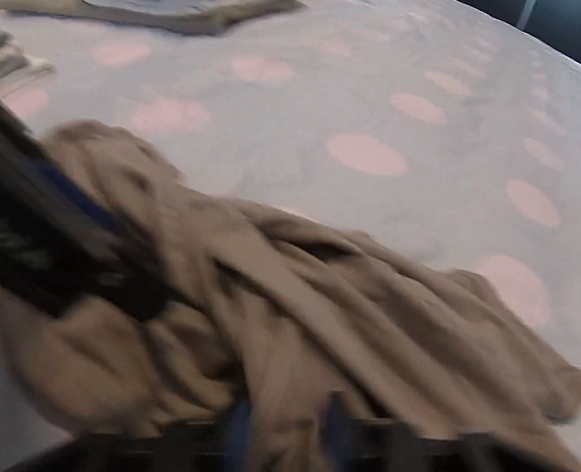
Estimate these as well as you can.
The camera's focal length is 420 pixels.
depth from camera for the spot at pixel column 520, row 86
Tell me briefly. The range from the camera to the spot at pixel column 520, row 86 is 67.9 centimeters.
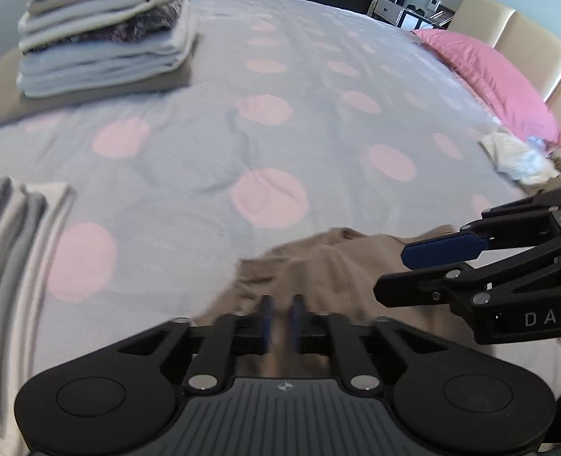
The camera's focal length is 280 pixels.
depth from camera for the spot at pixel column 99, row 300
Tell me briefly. The range from the camera to the spot at pixel column 99, row 300 is 17.1 centimeters.
